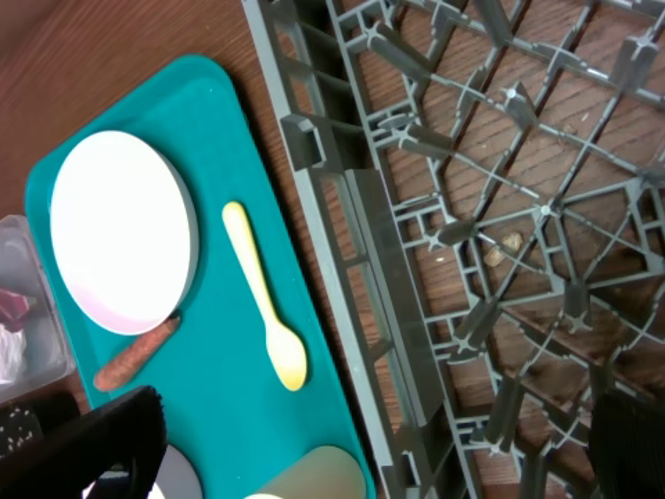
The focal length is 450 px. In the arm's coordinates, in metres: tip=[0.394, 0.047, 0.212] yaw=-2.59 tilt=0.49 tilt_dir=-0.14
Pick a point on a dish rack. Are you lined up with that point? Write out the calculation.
Dish rack: pixel (547, 302)
Spot straight below the gripper: (502, 265)
Error right in the image ≈ 0.029 m
Error up in the image ≈ -0.021 m
Image right, in the arm's axes = (cos(yaw), sin(yaw)) = (cos(-2.59), sin(-2.59)) = (-0.852, -0.524)
Image up, in the arm's axes = (-sin(yaw), cos(yaw)) = (0.524, -0.852)
Move = error right × image right + error up × image up = 0.029 × (-0.852, -0.524) + (-0.021) × (0.524, -0.852) = (-0.036, 0.003) m
Goal = tip + move = (0.394, 0.047) + (-0.036, 0.003) = (0.358, 0.050) m
Length of the move = √((-0.036)² + 0.003²) = 0.036 m
Lined up (within 0.02 m)? 0.036 ≥ 0.02, so no
